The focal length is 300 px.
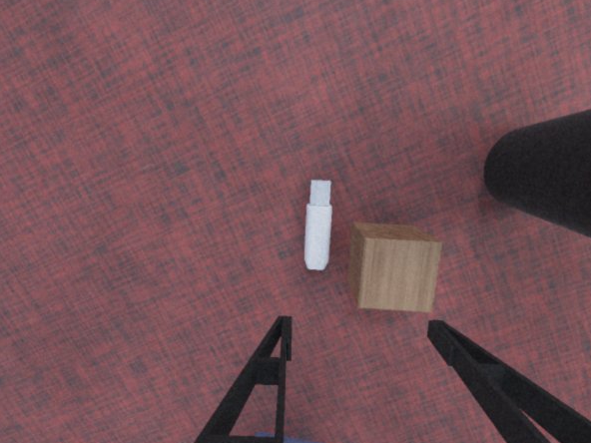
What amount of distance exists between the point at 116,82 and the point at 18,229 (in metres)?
0.123

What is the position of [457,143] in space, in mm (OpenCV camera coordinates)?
(98, -47, 182)

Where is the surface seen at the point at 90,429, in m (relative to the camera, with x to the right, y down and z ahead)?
(-0.162, 0.164, 0.232)

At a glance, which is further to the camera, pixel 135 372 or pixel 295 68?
pixel 135 372

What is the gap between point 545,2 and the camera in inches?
6.52

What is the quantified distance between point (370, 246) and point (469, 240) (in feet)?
0.272

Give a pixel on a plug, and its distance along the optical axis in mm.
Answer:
(317, 225), 181 mm

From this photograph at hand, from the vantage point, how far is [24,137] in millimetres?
185

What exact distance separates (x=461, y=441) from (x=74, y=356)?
11.65 inches

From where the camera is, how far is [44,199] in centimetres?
19.3

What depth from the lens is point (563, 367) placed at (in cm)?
21.3

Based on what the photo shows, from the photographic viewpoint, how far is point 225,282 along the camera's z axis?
20.4 centimetres

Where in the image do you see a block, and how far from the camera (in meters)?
[393, 266], 0.157 meters

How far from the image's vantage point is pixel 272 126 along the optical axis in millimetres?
181

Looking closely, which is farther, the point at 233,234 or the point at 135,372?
the point at 135,372

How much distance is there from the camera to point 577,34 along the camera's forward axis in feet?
0.554

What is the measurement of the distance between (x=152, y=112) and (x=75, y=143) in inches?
2.17

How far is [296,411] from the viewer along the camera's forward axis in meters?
0.224

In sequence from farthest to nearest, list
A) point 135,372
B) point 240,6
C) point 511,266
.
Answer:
point 135,372 → point 511,266 → point 240,6
